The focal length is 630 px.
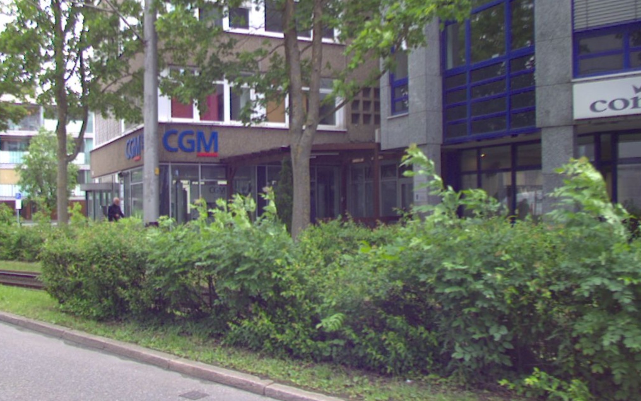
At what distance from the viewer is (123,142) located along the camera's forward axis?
24.6 meters

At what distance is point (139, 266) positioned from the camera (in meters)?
7.19

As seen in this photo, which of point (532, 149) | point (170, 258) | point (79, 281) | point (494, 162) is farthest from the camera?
point (494, 162)

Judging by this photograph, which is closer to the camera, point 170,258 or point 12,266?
point 170,258

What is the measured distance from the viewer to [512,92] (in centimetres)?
1570

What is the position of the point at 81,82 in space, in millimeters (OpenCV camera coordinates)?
(-6633, -3201, 16718)

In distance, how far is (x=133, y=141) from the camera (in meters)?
23.3

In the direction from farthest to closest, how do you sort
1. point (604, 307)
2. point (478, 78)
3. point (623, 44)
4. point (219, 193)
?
point (219, 193) → point (478, 78) → point (623, 44) → point (604, 307)

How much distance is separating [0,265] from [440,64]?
13497 mm

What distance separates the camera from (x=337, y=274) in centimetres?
620

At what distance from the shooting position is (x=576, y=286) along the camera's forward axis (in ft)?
15.8

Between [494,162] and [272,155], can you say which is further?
[494,162]

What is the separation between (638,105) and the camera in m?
13.3

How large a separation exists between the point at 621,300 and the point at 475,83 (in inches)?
504

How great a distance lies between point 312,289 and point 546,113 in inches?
386

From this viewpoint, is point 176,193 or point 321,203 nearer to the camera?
point 176,193

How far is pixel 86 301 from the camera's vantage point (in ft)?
27.7

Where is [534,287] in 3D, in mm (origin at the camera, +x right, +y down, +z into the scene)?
(1518, 607, 4851)

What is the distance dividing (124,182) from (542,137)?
54.4ft

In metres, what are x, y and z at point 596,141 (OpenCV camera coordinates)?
(6.52, -1.39, 16.32)

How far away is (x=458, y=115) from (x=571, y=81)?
3514 mm

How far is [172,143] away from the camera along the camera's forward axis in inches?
834

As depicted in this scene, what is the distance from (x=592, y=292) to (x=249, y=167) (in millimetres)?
16804
